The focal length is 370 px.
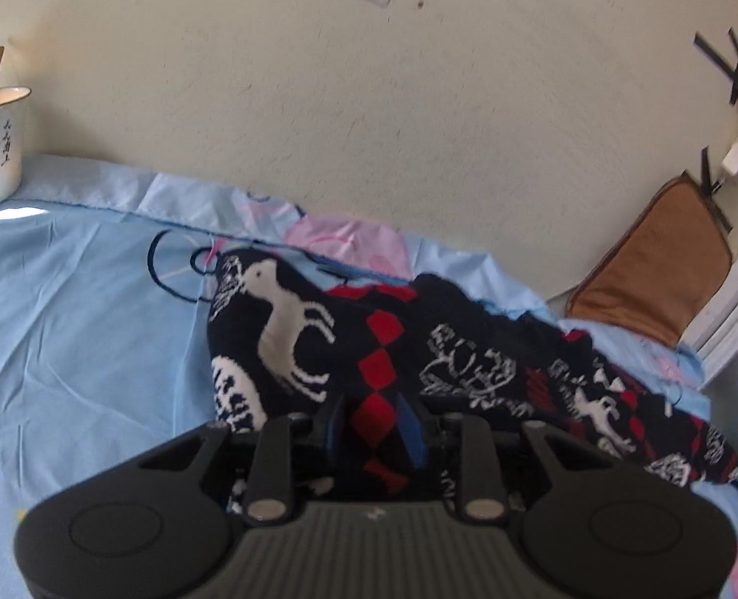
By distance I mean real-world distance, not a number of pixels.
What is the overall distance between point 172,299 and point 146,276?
0.082 feet

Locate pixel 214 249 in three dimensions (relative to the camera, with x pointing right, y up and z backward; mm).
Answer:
(-101, 33, -225)

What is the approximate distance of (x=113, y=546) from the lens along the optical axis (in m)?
0.041

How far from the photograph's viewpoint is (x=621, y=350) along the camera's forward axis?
0.365 meters

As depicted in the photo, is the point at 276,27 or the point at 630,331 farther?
the point at 630,331

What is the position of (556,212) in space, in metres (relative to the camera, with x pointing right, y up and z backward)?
(0.192, 0.091, -0.338)

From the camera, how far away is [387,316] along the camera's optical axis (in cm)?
21.7

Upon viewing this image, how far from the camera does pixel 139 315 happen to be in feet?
0.538

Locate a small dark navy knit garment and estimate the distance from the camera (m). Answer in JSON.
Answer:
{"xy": [377, 340], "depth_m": 0.200}

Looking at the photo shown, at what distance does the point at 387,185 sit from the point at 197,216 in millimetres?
158

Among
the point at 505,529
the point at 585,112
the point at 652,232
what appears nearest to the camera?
the point at 505,529

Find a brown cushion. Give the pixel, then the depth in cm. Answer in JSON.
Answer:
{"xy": [654, 271], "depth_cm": 37.6}

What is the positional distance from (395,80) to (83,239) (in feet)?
0.808

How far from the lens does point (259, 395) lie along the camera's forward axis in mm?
129

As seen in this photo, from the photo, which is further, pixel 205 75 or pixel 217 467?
pixel 205 75

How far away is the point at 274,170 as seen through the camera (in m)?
0.283

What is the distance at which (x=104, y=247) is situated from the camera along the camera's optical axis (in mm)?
183

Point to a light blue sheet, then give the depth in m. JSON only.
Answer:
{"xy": [70, 320], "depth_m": 0.139}

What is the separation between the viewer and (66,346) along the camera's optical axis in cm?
12.9

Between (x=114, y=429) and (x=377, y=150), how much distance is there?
0.871ft
